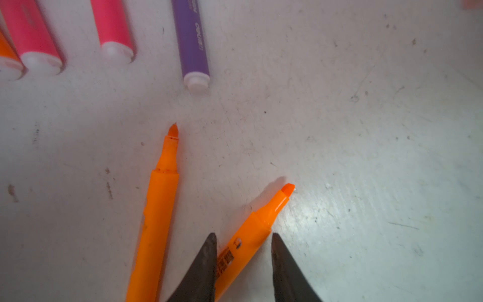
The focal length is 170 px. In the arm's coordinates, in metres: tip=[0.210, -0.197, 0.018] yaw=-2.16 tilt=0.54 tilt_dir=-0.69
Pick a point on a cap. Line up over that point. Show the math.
Cap: pixel (118, 53)
Spot straight below the gripper: (242, 243)
Gap right in the picture ≈ -0.069 m
Gap up in the picture ≈ 0.100 m
Picture right, in the arm's axes = (cos(yaw), sin(yaw)) = (cos(-2.16), sin(-2.16)) = (-0.556, -0.831)
Picture up, in the arm's axes = (-sin(yaw), cos(yaw)) = (0.831, -0.556)
Move = gap right · picture right + gap up · picture up = -0.069 · (-0.556, -0.831) + 0.100 · (0.831, -0.556) = (0.121, 0.002) m
Goal = tip + move = (0.210, -0.197) + (0.121, 0.002) = (0.331, -0.195) m
Distance to move = √(0.121² + 0.002²) = 0.121 m
Lined up before moving (within 0.02 m)? 0.121 ≥ 0.02, so no
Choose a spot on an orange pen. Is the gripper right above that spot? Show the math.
Orange pen: pixel (245, 242)
Spot straight below the gripper: (242, 243)
Gap right in the picture ≈ 0.001 m
Gap up in the picture ≈ 0.002 m
Picture right, in the arm's axes = (cos(yaw), sin(yaw)) = (cos(-2.16), sin(-2.16)) = (-0.556, -0.831)
Picture up, in the arm's axes = (-sin(yaw), cos(yaw)) = (0.831, -0.556)
Move = gap right · picture right + gap up · picture up = 0.001 · (-0.556, -0.831) + 0.002 · (0.831, -0.556) = (0.001, -0.002) m
Goal = tip + move = (0.210, -0.197) + (0.001, -0.002) = (0.211, -0.199) m
Distance to move = √(0.001² + (-0.002)²) = 0.002 m
Lined up (within 0.02 m)? 0.002 < 0.02, so yes
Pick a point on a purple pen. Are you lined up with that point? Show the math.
Purple pen: pixel (192, 47)
Spot straight below the gripper: (242, 243)
Gap right in the picture ≈ -0.028 m
Gap up in the picture ≈ 0.105 m
Picture right, in the arm's axes = (cos(yaw), sin(yaw)) = (cos(-2.16), sin(-2.16)) = (-0.556, -0.831)
Picture up, in the arm's axes = (-sin(yaw), cos(yaw)) = (0.831, -0.556)
Move = gap right · picture right + gap up · picture up = -0.028 · (-0.556, -0.831) + 0.105 · (0.831, -0.556) = (0.103, -0.035) m
Goal = tip + move = (0.210, -0.197) + (0.103, -0.035) = (0.313, -0.232) m
Distance to move = √(0.103² + (-0.035)²) = 0.109 m
Lined up (within 0.02 m)? 0.109 ≥ 0.02, so no
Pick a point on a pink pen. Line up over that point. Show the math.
Pink pen: pixel (108, 9)
Spot straight below the gripper: (242, 243)
Gap right in the picture ≈ -0.076 m
Gap up in the picture ≈ 0.124 m
Picture right, in the arm's axes = (cos(yaw), sin(yaw)) = (cos(-2.16), sin(-2.16)) = (-0.556, -0.831)
Picture up, in the arm's axes = (-sin(yaw), cos(yaw)) = (0.831, -0.556)
Move = gap right · picture right + gap up · picture up = -0.076 · (-0.556, -0.831) + 0.124 · (0.831, -0.556) = (0.145, -0.006) m
Goal = tip + move = (0.210, -0.197) + (0.145, -0.006) = (0.355, -0.203) m
Distance to move = √(0.145² + (-0.006)²) = 0.145 m
Lined up before moving (within 0.02 m)? 0.145 ≥ 0.02, so no
